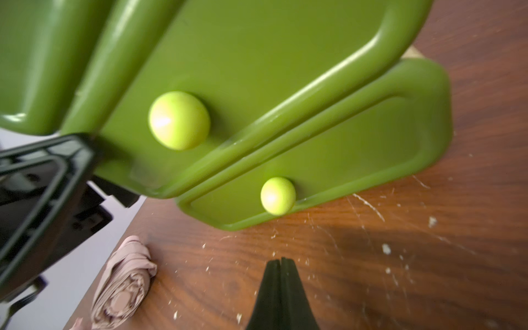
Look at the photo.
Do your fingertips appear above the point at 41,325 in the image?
yes
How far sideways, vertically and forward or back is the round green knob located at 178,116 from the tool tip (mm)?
37 mm left, then 71 mm up, then 13 mm forward
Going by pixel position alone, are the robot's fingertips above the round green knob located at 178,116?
no
